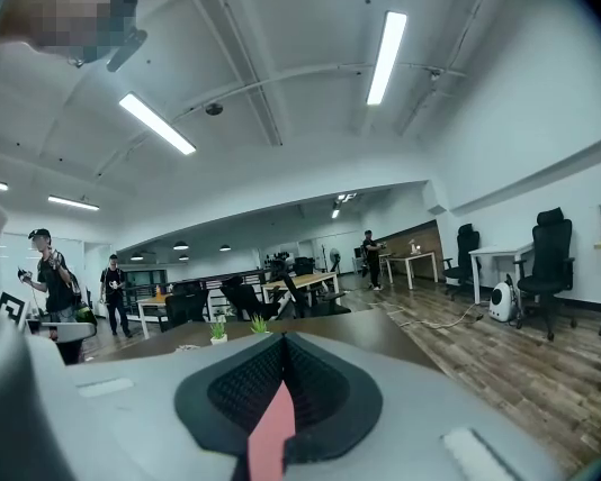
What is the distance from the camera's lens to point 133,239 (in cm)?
315.0

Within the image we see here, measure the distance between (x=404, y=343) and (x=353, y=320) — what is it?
0.28 meters

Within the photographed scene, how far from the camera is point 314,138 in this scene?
2940 mm

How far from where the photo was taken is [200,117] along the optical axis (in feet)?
6.71

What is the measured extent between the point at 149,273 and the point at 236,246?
3.05 m

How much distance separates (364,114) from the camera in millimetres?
2313

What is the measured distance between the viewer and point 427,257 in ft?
11.34

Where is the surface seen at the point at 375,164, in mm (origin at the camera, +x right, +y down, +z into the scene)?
(1347, -1357, 2794)

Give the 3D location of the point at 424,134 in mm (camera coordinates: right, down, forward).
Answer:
(2292, -1943, 2460)

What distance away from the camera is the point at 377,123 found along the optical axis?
2638 mm

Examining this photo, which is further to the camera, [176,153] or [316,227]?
[316,227]

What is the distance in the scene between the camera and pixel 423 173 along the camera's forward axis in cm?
266.3

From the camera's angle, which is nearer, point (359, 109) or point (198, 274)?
point (359, 109)

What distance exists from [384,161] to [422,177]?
763 mm

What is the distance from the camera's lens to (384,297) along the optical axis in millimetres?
3206

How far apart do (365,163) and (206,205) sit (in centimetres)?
308.8

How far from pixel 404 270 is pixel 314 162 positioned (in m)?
3.92

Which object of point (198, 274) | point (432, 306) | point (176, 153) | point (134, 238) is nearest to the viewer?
point (432, 306)

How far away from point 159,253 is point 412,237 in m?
7.14

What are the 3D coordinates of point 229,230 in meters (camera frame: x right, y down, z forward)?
(-2.113, -0.297, 4.734)

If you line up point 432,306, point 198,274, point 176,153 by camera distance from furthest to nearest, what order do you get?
1. point 198,274
2. point 176,153
3. point 432,306

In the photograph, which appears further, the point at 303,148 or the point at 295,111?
the point at 303,148

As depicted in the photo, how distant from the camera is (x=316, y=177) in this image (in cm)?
289.1
